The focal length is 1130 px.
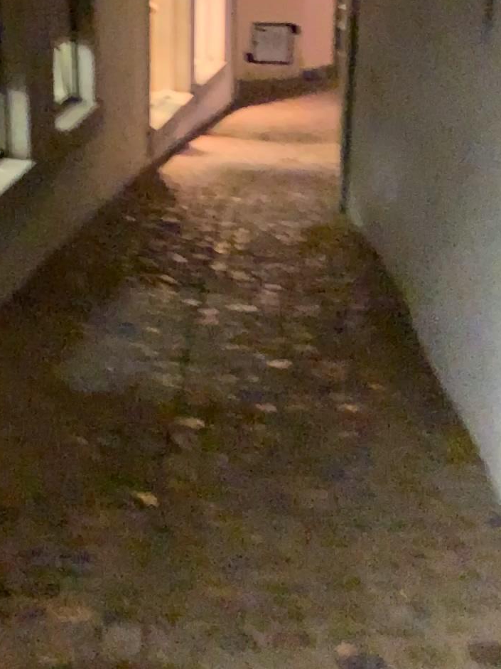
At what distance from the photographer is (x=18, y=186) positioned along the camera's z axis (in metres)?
4.40

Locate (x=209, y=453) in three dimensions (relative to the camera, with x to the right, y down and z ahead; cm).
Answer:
(-12, 34, 336)

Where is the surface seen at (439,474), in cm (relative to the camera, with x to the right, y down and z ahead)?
(52, 38, 326)

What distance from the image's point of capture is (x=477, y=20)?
3616 millimetres

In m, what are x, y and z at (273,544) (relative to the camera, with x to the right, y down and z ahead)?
(0.05, 0.51, 2.88)

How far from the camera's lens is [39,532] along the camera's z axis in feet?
9.39

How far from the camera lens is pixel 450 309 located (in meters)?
4.04

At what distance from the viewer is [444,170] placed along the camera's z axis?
4.20 m

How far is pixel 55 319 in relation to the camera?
4451mm

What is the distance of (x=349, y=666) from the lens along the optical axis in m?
2.42

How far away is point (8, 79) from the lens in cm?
419

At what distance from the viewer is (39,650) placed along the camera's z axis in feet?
7.94
